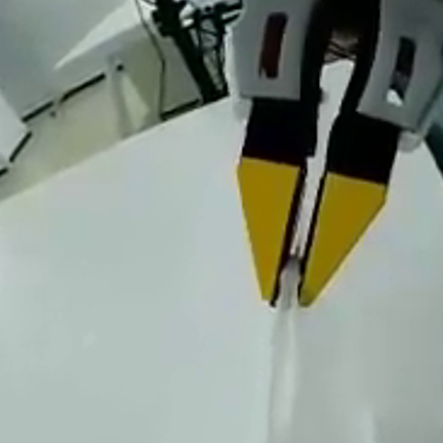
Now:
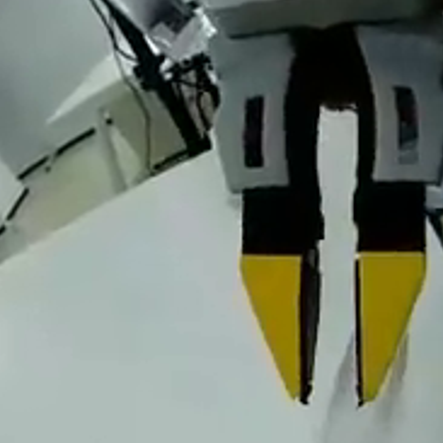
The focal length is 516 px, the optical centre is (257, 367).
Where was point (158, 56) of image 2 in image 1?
[179, 2]
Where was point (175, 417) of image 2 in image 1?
[173, 360]
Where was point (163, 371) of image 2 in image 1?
[163, 314]
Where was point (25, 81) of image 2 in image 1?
[36, 24]
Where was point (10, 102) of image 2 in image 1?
[20, 45]
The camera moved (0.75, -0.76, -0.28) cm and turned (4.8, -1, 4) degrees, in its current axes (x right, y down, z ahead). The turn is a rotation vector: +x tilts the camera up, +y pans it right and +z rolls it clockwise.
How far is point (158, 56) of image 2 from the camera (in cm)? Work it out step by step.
In image 1: (179, 2)
Lens distortion: too large to triangulate
Depth ≈ 86.5 cm
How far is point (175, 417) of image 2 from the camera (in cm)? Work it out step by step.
In image 1: (173, 360)
Lens distortion: small
Without the rotation = (173, 360) rotated by (-4.8, 1, -4) degrees = (183, 409)
Parallax in x = 183 - 175 = 8 px, too small to triangulate
Depth ≈ 44.0 cm
